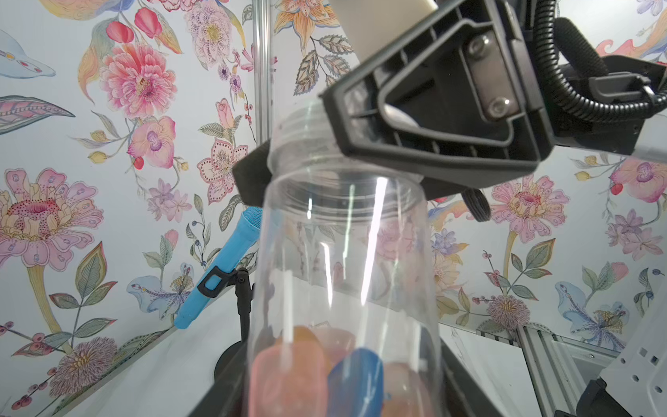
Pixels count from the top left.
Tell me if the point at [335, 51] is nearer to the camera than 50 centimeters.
No.
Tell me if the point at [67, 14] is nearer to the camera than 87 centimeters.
Yes.
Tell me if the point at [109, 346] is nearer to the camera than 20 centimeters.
No.
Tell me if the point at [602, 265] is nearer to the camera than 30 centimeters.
No.
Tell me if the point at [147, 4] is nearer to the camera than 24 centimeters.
No.
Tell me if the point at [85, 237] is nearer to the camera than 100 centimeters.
Yes.
